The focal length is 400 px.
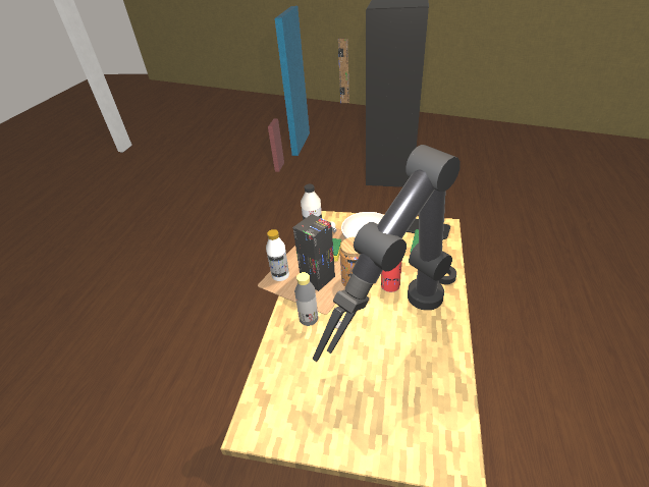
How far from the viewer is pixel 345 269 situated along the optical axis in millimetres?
1060

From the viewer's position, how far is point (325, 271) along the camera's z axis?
3.596 feet

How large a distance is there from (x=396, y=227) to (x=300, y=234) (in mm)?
324

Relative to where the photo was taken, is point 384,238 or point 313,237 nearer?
point 384,238

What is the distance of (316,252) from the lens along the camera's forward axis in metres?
1.024

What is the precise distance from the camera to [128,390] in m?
1.832

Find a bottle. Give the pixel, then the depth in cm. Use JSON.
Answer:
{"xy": [277, 257], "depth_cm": 109.3}

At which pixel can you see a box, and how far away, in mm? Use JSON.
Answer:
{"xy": [315, 250], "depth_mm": 1016}

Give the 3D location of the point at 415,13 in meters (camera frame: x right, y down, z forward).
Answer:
(0.517, -1.309, 2.274)

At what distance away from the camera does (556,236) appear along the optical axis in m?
2.461

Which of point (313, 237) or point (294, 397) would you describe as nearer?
point (294, 397)

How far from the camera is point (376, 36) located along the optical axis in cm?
238.7

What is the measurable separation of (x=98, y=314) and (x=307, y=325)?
5.593 feet

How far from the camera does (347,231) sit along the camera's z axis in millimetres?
1275

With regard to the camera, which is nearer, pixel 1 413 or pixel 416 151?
pixel 416 151

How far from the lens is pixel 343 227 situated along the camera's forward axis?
1262 mm

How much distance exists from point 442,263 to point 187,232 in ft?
7.131

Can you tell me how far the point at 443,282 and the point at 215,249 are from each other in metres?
1.812

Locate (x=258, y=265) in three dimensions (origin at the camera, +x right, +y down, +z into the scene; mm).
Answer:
(-404, 134, 2437)
